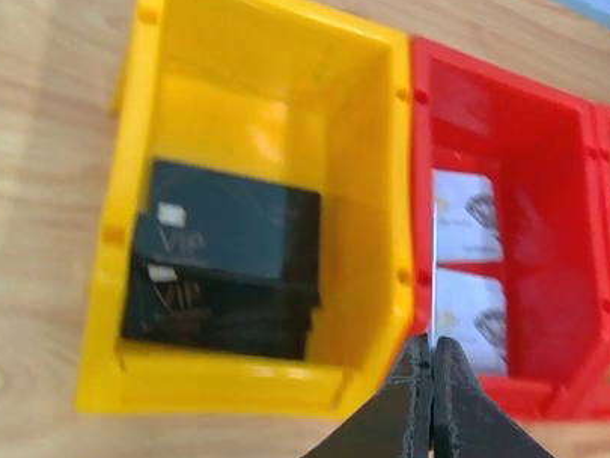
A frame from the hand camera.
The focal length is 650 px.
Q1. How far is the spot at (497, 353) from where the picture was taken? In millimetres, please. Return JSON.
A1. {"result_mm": 365}

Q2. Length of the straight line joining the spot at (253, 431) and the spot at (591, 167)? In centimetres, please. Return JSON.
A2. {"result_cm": 22.6}

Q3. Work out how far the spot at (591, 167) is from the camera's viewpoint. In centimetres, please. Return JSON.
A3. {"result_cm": 34.2}

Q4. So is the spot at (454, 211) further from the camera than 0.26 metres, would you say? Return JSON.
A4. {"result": true}

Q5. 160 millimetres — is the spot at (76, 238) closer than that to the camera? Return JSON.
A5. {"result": false}

